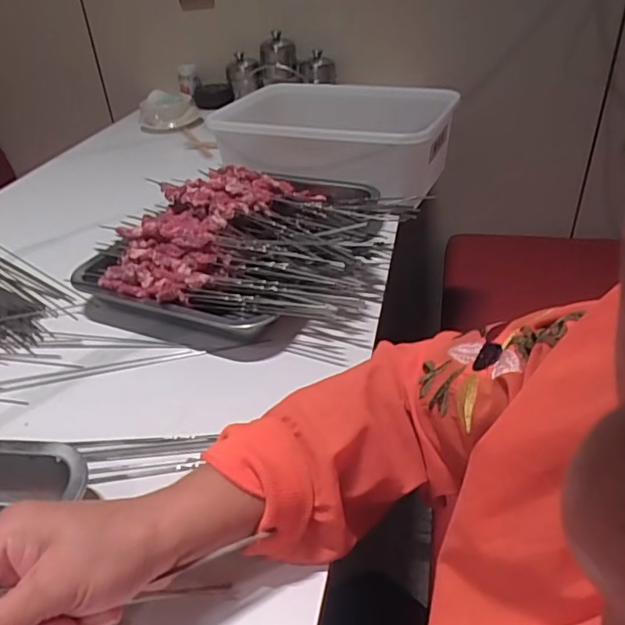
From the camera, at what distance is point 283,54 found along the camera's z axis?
4.733ft

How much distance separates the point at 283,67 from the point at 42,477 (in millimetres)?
1356

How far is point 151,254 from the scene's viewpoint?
0.603 meters

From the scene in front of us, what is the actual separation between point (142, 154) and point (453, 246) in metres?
0.849

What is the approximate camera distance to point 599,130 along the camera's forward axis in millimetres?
1216

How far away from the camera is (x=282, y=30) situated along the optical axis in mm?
1478

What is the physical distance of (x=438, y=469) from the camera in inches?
14.06

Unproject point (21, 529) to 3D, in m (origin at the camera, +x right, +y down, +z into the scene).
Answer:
(-0.141, 0.105, 0.262)

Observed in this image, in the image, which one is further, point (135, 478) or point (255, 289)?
point (255, 289)

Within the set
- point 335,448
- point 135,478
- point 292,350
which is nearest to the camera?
point 335,448

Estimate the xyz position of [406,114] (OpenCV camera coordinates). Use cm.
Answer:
(18.5, -38.9, 105.9)

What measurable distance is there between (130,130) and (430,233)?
796mm

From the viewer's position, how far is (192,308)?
1.754ft

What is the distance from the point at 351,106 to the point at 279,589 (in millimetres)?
925

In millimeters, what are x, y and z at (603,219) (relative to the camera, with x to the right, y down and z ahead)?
(746, -239, 1384)

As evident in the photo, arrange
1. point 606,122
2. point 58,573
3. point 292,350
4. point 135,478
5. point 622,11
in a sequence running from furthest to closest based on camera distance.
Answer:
point 606,122
point 622,11
point 292,350
point 135,478
point 58,573

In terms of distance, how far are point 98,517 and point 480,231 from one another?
51.84 inches

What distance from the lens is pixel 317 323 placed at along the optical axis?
0.559 meters

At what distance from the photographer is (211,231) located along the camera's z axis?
0.615 metres

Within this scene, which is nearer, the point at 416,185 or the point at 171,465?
the point at 171,465

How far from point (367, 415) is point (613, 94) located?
1172mm

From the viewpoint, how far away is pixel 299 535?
32.9cm

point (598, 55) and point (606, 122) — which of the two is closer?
point (598, 55)
